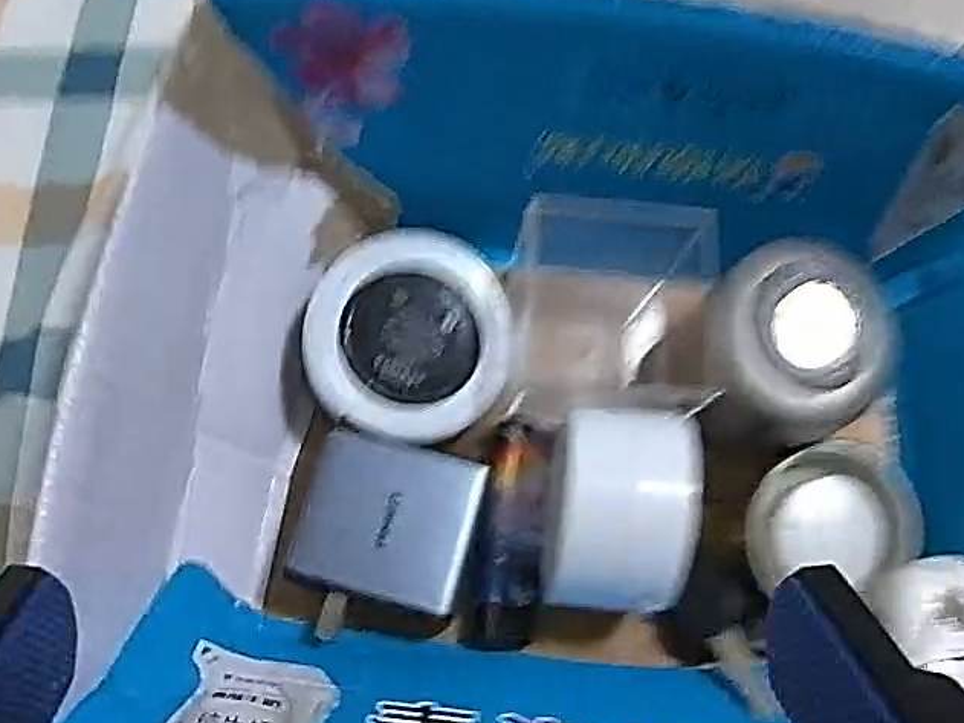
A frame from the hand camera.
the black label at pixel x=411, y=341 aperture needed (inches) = 1.8
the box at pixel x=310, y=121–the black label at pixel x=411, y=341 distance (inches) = 3.3
